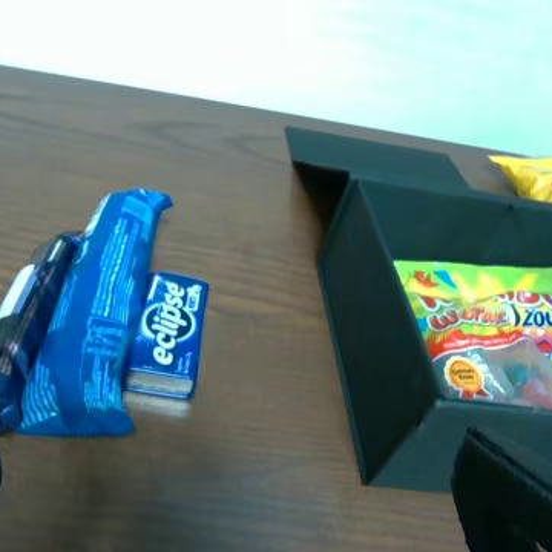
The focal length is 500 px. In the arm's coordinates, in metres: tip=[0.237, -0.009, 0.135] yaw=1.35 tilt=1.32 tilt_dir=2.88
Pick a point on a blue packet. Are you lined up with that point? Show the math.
Blue packet: pixel (74, 396)
Spot straight below the gripper: below the image
Offset right in the image ≈ -0.048 m
Offset up in the image ≈ 0.091 m
Image right, in the arm's axes = (cos(yaw), sin(yaw)) = (cos(1.35), sin(1.35)) = (0.219, 0.976)
Image up, in the arm's axes = (-sin(yaw), cos(yaw)) = (-0.976, 0.219)
Move = offset right × image right + offset up × image up = -0.048 × (0.219, 0.976) + 0.091 × (-0.976, 0.219) = (-0.099, -0.027) m
Goal = tip + move = (0.237, -0.009) + (-0.099, -0.027) = (0.138, -0.036) m
Length of the move = √((-0.099)² + (-0.027)²) = 0.103 m
Lined up (within 0.02 m)? 0.103 ≥ 0.02, so no
